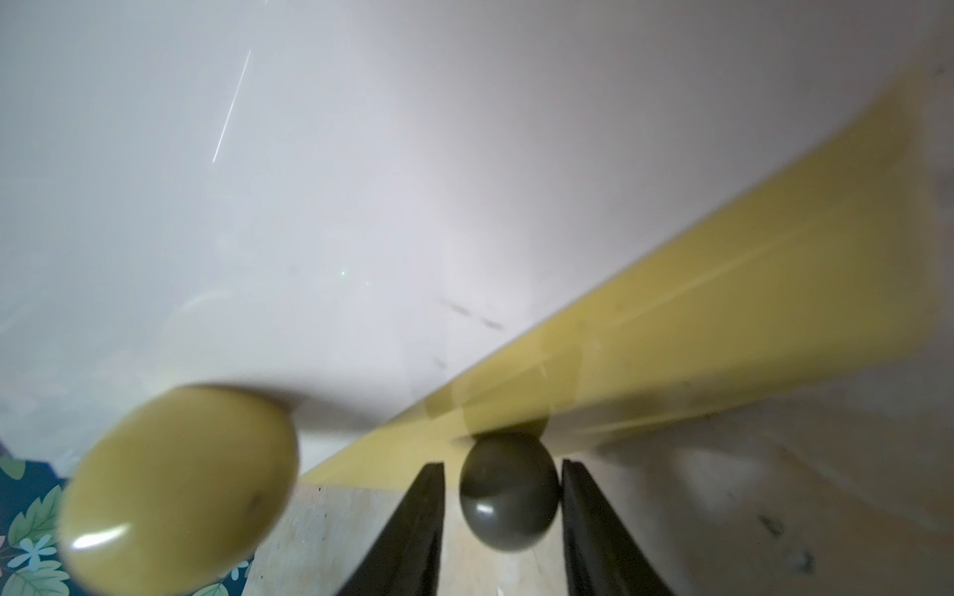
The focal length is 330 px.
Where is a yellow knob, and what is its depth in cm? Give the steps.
Location: (177, 493)
Endpoints: (117, 425), (241, 561)
Size in the image = sqrt((241 - 117)^2 + (561 - 425)^2) = 184 px
Physical size: about 2.7 cm
Distance from the camera = focal length * physical size / size in the image = 330 * 2.7 / 184 = 4.8 cm
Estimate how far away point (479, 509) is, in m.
0.083
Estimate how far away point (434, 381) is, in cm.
6.3
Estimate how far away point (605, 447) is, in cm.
11.4
